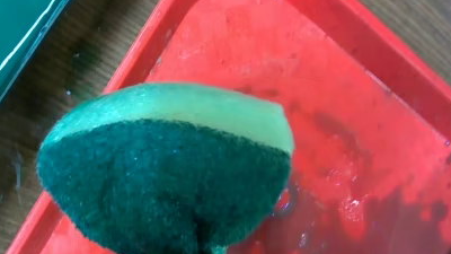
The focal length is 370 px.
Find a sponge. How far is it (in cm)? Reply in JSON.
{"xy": [165, 156], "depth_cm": 7.3}
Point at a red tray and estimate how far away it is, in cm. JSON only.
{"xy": [408, 169], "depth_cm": 20.7}
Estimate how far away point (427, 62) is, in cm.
20.3
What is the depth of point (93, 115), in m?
0.075
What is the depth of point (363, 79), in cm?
18.9
